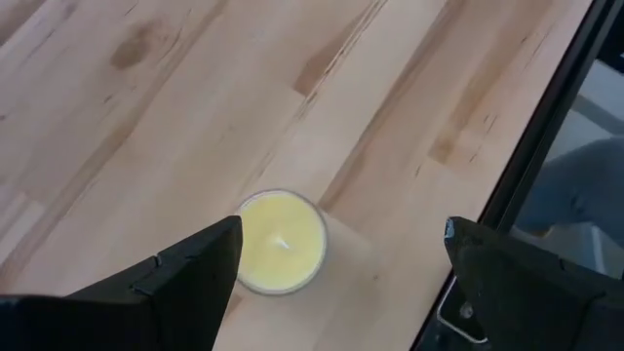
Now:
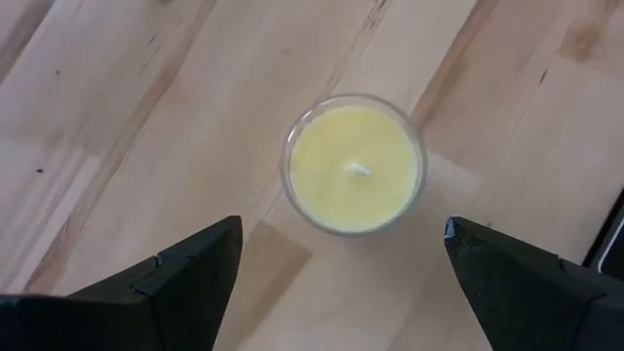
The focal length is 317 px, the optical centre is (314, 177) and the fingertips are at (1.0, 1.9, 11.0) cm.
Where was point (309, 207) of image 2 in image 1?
[243, 270]
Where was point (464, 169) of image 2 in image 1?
[362, 236]
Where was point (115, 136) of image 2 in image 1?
[63, 186]
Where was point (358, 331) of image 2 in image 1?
out of view
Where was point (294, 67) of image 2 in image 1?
[237, 142]
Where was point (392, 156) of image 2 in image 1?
[306, 236]
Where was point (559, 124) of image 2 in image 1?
[425, 207]
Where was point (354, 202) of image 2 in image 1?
[277, 268]
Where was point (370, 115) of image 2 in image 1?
[292, 204]
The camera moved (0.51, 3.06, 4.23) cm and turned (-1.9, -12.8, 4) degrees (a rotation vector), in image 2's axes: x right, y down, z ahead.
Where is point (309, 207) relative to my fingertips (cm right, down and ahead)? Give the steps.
Same point in image 1: (243, 270)
Lens distortion: small
With the camera's turn undone = (243, 270) rotated by (1.9, 12.8, -4) degrees = (321, 259)
Disparity in y = 259 - 207 = 52 px
Pixels from centre = 259 - 177 = 82 px
Depth = (focal length * move down - pixels from centre * move ahead) / disparity = (317 * 3.06 - 82 * 4.23) / 52 = (970.02 - 346.86) / 52 = 623.16 / 52 = 12.0 cm
Right of the camera = (x - centre x) * depth / focal length = (309 - 314) * 12.0 / 317 = -0.2 cm
Down from the camera = (y - centre y) * depth / focal length = (207 - 177) * 12.0 / 317 = 1.1 cm
From the fingertips = (right, down, depth) - fingertips = (-0.2, 1.1, 12.0) - (1.0, 1.9, 11.0) = (-1.2, -0.8, 1.0) cm
If I closed now, would that point be between the fingertips? maybe
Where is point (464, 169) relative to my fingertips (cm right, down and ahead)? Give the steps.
Same point in image 1: (362, 236)
Lens distortion: small
With the camera's turn undone = (362, 236) rotated by (1.9, 12.8, -4) degrees = (442, 222)
Disparity in y = 222 - 169 = 53 px
Pixels from centre = 222 - 177 = 45 px
Depth = (focal length * move down - pixels from centre * move ahead) / disparity = (317 * 3.06 - 45 * 4.23) / 53 = (970.02 - 190.35) / 53 = 779.67 / 53 = 14.7 cm
Right of the camera = (x - centre x) * depth / focal length = (464 - 314) * 14.7 / 317 = 7.0 cm
Down from the camera = (y - centre y) * depth / focal length = (169 - 177) * 14.7 / 317 = -0.4 cm
From the fingertips = (right, down, depth) - fingertips = (7.0, -0.4, 14.7) - (1.0, 1.9, 11.0) = (6.0, -2.3, 3.7) cm
If I closed now, would that point be between the fingertips? no
